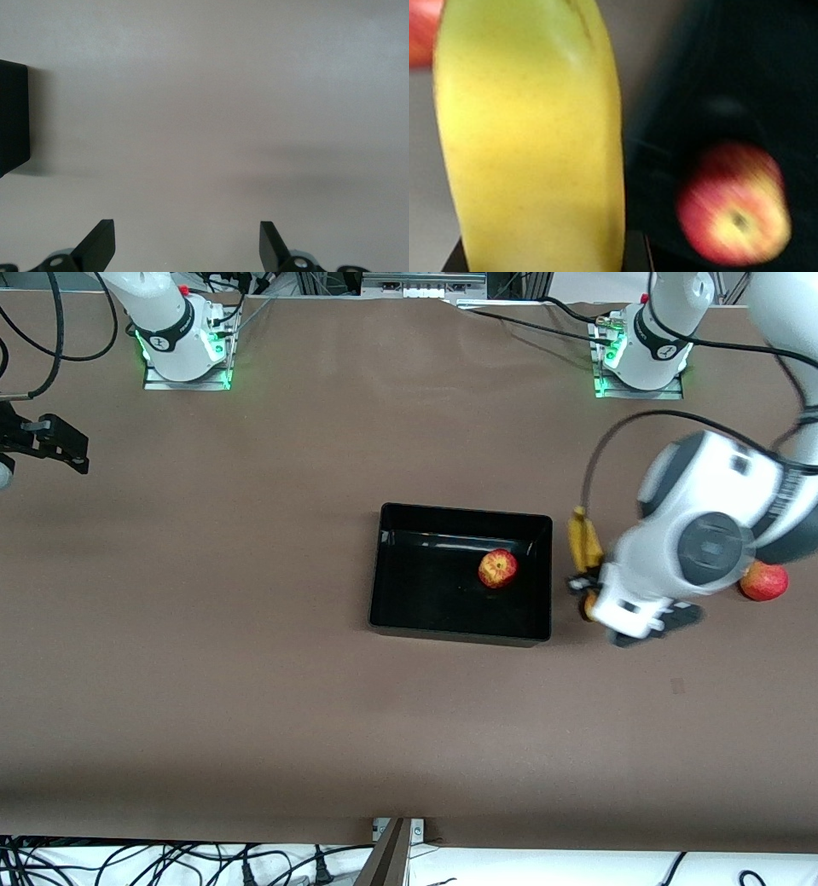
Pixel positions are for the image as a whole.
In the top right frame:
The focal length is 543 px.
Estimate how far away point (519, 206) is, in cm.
10.9
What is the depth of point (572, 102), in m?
0.098
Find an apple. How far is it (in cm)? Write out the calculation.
Pixel: (733, 202)
Edges: (720, 144), (742, 265)
Size in the image = √((742 − 720)² + (265 − 144)²) = 123 px
True size ≈ 7.5 cm
Distance = focal length × true size ÷ size in the image = 543 × 7.5 ÷ 123 = 33.1 cm
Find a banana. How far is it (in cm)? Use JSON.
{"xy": [532, 177], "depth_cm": 10.5}
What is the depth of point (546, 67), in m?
0.094
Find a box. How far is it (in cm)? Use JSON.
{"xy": [793, 38], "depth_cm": 34.6}
